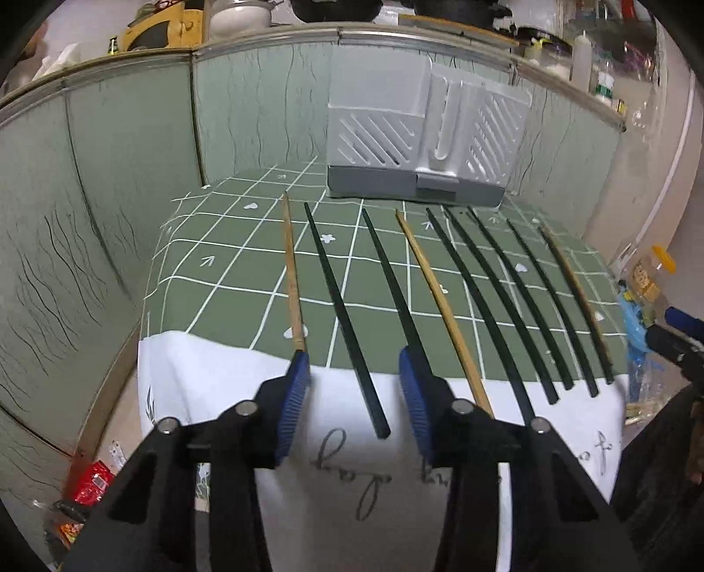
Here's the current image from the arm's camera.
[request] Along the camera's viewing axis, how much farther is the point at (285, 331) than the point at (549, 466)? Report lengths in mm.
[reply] About 120 millimetres.
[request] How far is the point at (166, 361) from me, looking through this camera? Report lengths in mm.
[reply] About 146 millimetres.
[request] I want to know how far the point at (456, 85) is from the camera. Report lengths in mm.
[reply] About 211 millimetres.
